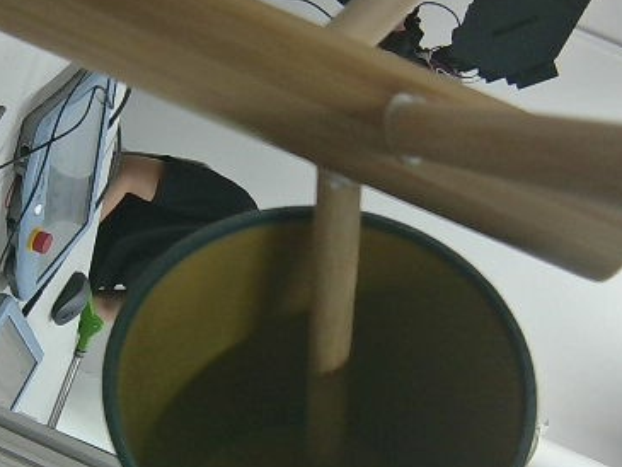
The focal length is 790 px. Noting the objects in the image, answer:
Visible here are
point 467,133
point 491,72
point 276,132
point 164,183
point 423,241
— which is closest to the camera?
point 467,133

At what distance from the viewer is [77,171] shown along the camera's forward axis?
1.063 m

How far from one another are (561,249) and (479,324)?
0.027m

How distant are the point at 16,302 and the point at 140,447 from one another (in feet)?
3.047

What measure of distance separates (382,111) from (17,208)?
874 millimetres

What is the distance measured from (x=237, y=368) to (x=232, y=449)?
30 mm

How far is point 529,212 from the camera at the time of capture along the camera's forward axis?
145 mm

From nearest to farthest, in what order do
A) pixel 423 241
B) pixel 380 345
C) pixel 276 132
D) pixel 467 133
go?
pixel 467 133
pixel 276 132
pixel 423 241
pixel 380 345

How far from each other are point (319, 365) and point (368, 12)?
77 mm

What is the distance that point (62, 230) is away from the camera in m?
1.102

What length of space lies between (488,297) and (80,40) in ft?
0.307

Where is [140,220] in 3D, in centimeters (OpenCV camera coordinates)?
(-38.6, -2.9, 177.5)

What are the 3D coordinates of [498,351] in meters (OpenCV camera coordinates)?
(0.038, 0.024, 0.164)

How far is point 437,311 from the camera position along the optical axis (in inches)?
6.92

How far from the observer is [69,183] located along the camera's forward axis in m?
1.049

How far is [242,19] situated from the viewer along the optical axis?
0.469 feet

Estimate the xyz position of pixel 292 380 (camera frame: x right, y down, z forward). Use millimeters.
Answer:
(-5, 39, 207)

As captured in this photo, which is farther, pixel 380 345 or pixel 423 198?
pixel 380 345

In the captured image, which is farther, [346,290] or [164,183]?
[164,183]

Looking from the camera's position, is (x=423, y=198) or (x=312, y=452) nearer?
(x=423, y=198)

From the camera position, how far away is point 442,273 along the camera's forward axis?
0.170 metres

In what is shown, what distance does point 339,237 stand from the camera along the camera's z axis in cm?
16.2

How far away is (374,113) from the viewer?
0.143 meters
